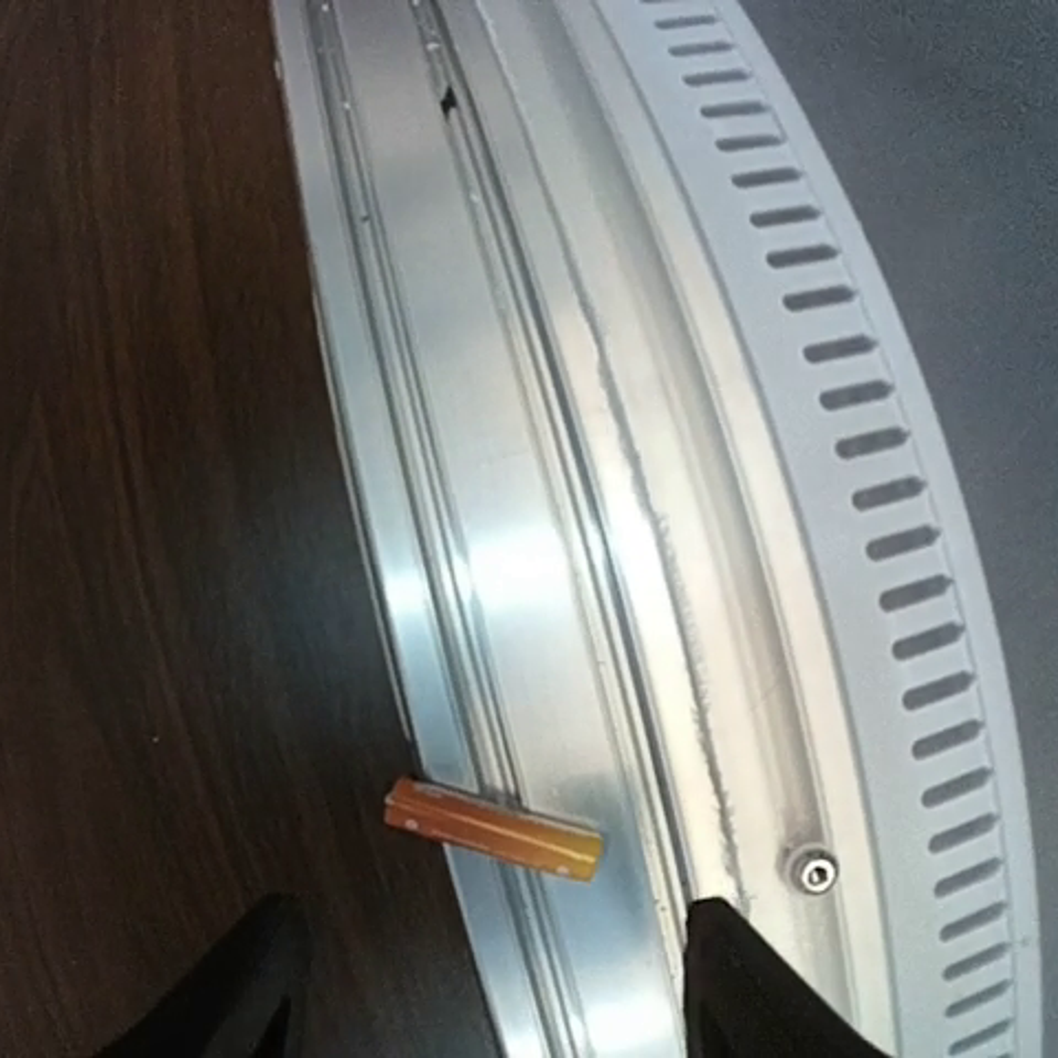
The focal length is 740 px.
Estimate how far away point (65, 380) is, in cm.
17.3
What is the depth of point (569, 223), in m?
0.16
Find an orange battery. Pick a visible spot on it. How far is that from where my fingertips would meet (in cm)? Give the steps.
Where the fingertips would meet: at (494, 935), depth ≈ 9.3 cm
Orange battery: at (426, 810), depth ≈ 14.3 cm
Forward = object depth − fingertip depth = 14.3 − 9.3 = 5.0 cm
Right of the fingertips ≈ -1.3 cm
Down from the fingertips ≈ -0.1 cm
Total distance = √(forward² + right² + down²) = √(5.0² + (-1.3)² + (-0.1)²) = 5.2 cm
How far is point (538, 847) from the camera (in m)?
0.14
